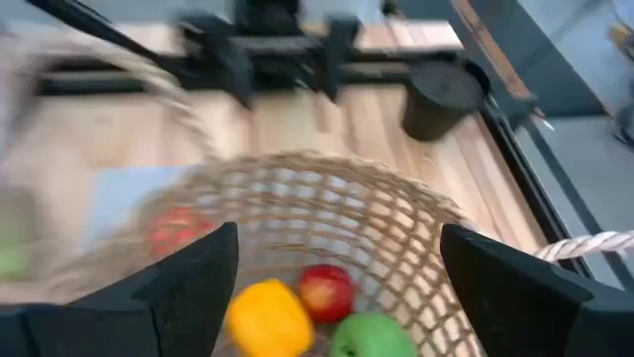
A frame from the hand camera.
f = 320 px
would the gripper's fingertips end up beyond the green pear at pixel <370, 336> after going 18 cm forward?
yep
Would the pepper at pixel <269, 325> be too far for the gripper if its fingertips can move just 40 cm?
nope
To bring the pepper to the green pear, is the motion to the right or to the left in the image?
right
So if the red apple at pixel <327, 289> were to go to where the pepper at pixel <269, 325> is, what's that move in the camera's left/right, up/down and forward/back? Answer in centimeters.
left 5.2 cm; down 2.3 cm; back 2.8 cm
